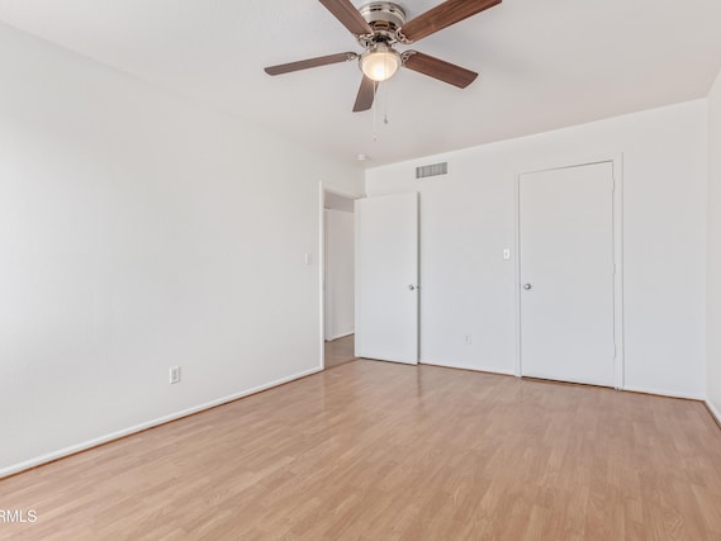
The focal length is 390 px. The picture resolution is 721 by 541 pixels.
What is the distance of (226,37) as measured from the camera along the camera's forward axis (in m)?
2.19

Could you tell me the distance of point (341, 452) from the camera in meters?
2.36

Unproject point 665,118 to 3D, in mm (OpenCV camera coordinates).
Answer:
(2572, -1283, 3342)

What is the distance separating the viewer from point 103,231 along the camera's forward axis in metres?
2.47

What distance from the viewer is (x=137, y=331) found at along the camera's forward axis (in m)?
2.64

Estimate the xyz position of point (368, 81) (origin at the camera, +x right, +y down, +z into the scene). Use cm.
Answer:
(4, -105, 217)

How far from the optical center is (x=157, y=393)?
2770 mm

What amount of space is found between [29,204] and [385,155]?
11.0 ft

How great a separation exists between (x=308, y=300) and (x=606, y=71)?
314 centimetres

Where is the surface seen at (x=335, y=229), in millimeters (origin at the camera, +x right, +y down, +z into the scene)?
(-421, -662, 6327)

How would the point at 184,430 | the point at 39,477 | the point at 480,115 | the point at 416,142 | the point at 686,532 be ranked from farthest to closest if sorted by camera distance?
the point at 416,142 > the point at 480,115 > the point at 184,430 > the point at 39,477 > the point at 686,532

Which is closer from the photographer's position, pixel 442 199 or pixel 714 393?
pixel 714 393

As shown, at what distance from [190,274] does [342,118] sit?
1825 millimetres

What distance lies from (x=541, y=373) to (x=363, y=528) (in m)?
2.87

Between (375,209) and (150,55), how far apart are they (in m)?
2.93

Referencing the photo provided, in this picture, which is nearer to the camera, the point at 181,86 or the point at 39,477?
the point at 39,477

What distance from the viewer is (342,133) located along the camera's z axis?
3.75 meters

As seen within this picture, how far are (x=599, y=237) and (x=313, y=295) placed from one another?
282cm

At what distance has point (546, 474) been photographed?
83.7 inches

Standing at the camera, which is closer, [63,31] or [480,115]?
[63,31]

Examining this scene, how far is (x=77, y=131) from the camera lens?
235 cm

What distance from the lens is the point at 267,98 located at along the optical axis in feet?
9.75

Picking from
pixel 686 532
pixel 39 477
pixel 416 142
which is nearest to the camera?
pixel 686 532
